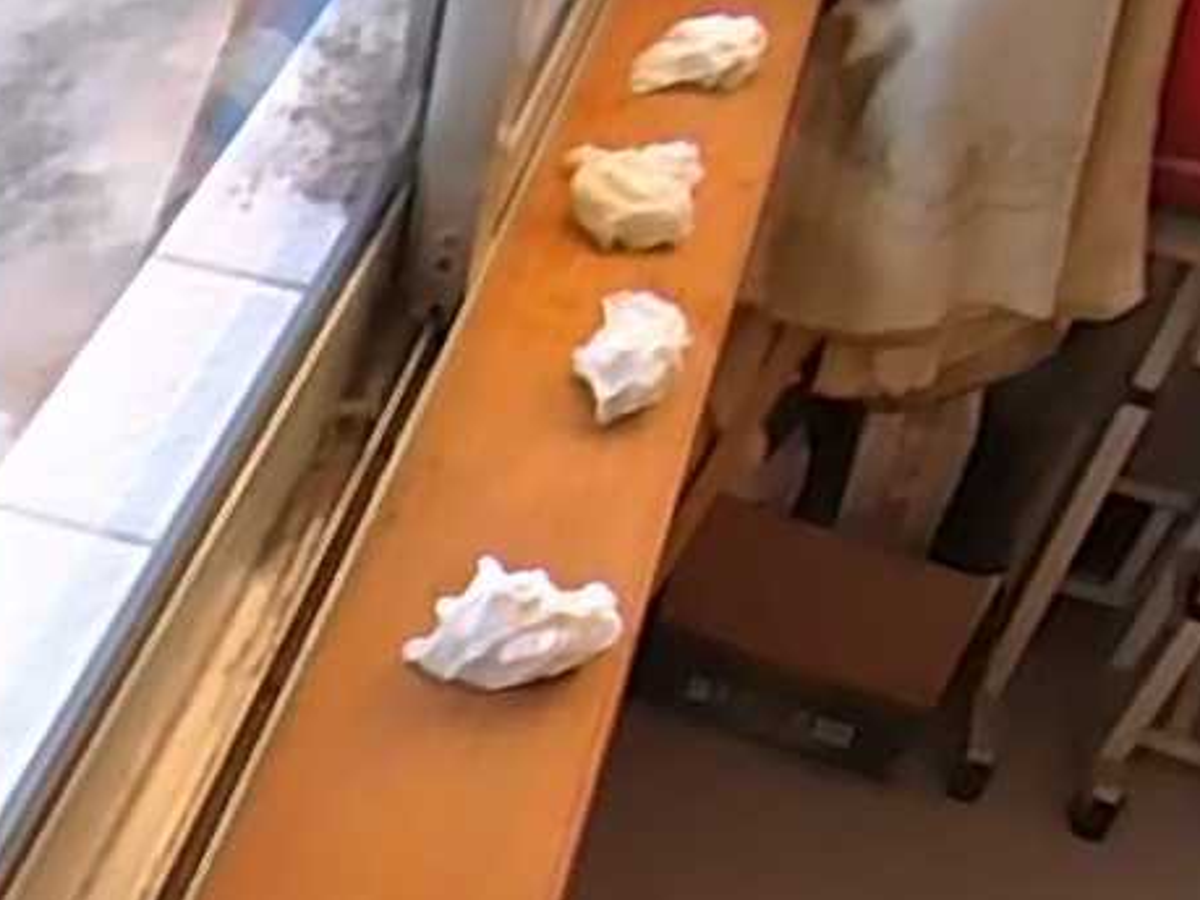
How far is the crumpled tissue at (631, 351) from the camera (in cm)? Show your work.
Endpoints: (672, 301), (598, 426)
Actual span ≈ 6.5 cm
Apparent span = sqrt((672 - 598)^2 + (426 - 301)^2) = 145 px
Focal length ≈ 1900 px
Depth = focal length * actual span / apparent span = 1900 * 6.5 / 145 = 85.2 cm
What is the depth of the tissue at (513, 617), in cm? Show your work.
Endpoints: (435, 604), (613, 645)
Actual span ≈ 6.9 cm
Apparent span = sqrt((613 - 435)^2 + (645 - 604)^2) = 183 px
Depth = focal length * actual span / apparent span = 1900 * 6.9 / 183 = 71.6 cm
